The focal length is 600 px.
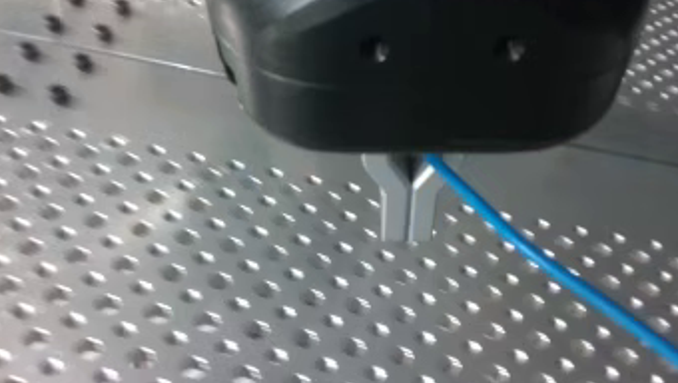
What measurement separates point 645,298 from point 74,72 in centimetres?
32.0

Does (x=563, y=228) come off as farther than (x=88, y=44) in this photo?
No

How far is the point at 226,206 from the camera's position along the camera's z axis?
0.957ft

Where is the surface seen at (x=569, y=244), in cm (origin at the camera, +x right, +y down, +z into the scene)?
(11.7, 2.7, 30.5)

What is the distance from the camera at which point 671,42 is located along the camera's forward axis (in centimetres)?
45.9

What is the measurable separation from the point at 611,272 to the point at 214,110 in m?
0.22

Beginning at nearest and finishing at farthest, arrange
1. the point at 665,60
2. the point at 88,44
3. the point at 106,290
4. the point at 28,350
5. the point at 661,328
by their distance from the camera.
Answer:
the point at 28,350 → the point at 106,290 → the point at 661,328 → the point at 88,44 → the point at 665,60

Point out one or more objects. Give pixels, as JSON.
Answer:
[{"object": "blue cable", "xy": [571, 284]}]

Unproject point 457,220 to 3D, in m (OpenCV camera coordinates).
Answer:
(0.060, 0.015, 0.305)

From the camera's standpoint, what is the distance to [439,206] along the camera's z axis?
311 mm

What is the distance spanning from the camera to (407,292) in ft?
0.89

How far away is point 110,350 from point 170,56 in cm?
19.0

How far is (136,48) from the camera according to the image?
1.196 ft

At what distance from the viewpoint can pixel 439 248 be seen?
0.29 m

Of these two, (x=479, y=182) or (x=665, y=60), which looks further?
(x=665, y=60)

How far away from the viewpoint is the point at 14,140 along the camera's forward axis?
302mm

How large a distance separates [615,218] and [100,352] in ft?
0.85

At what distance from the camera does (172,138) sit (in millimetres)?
318
